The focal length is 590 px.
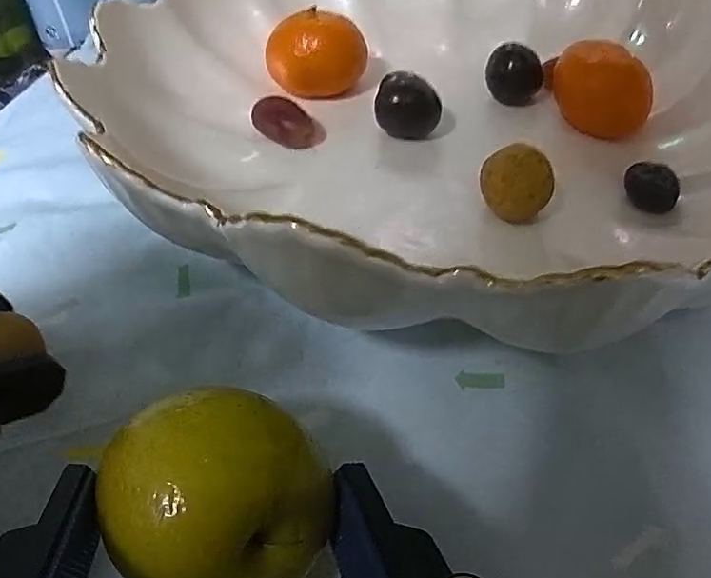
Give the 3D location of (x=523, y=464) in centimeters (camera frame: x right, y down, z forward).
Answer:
(4.6, 4.5, 14.6)

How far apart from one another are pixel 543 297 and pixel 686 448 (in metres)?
0.08

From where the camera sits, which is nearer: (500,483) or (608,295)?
(608,295)

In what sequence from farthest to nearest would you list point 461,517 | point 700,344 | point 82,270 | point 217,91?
1. point 217,91
2. point 82,270
3. point 700,344
4. point 461,517

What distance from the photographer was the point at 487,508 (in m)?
0.14

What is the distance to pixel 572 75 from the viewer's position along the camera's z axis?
225 mm

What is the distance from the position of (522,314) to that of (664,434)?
7.2cm

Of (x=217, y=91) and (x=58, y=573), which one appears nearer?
(x=58, y=573)

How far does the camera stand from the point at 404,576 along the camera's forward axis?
3.13 inches

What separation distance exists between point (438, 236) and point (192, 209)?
0.313 feet

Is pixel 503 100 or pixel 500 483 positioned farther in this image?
pixel 503 100

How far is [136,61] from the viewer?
0.707 ft

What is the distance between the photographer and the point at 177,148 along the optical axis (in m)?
0.21

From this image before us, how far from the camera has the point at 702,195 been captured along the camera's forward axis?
7.37 inches

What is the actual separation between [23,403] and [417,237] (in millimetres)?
132

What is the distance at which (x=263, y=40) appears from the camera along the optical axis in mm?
274

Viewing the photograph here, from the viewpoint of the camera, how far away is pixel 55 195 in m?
0.23

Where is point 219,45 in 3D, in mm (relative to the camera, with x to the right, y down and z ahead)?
(-60, -118, 260)

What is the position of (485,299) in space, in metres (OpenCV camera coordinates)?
(0.026, 0.002, 0.114)

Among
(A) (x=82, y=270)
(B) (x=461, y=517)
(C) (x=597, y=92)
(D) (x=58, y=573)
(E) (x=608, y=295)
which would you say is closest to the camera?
(D) (x=58, y=573)

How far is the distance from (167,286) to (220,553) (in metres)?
0.12

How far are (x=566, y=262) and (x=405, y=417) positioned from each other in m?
0.07

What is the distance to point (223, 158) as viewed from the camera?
0.22 meters
